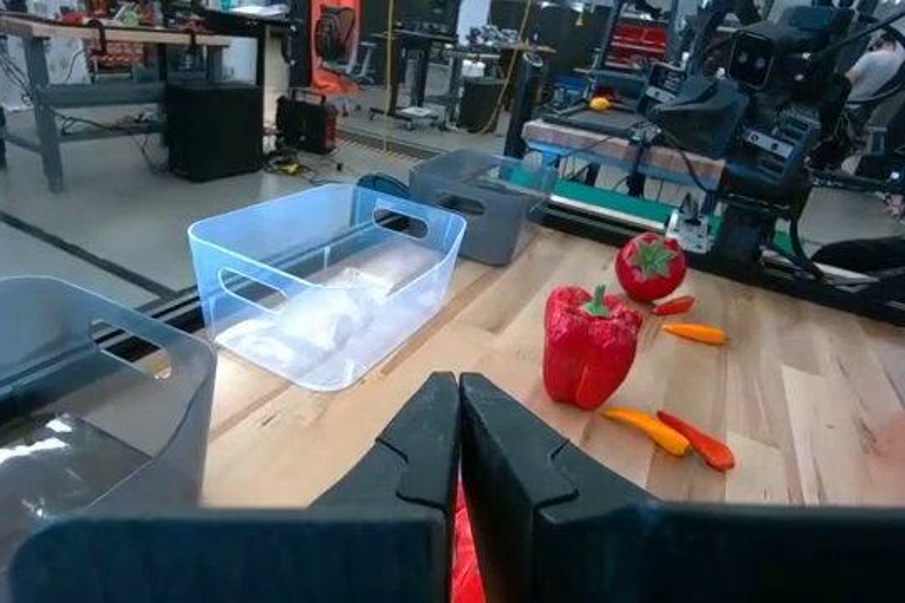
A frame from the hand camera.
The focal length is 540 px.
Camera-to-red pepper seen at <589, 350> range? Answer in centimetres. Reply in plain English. Roughly 34.8 cm from the viewpoint.
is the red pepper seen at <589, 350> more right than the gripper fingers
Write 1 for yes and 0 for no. 1
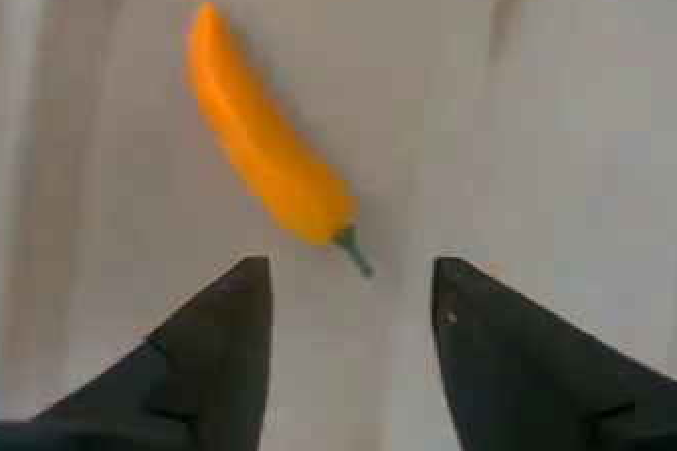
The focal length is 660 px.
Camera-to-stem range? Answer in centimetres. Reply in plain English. Roughly 14.7 cm from the viewpoint.
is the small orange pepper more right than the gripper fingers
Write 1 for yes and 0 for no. 0
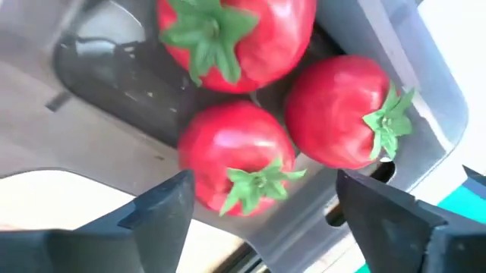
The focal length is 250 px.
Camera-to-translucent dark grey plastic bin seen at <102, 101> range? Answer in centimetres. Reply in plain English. Roughly 15.2 cm from the viewpoint.
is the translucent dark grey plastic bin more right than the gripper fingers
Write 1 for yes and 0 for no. 0
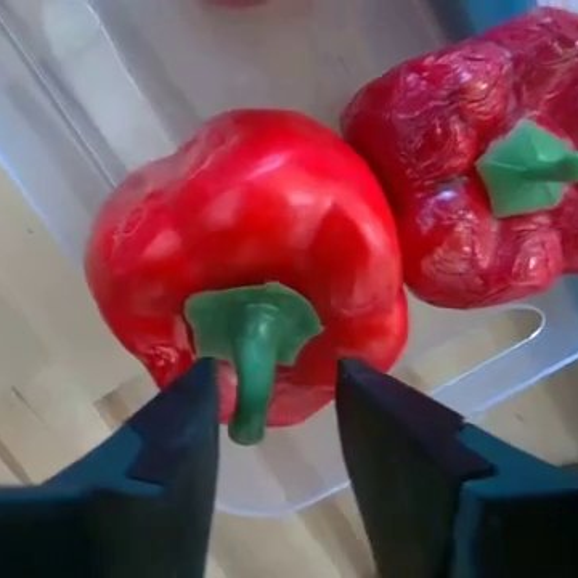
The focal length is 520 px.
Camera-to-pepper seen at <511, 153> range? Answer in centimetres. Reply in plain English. Roughly 11.8 cm from the viewpoint.
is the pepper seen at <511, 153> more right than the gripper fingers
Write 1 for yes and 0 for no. 1
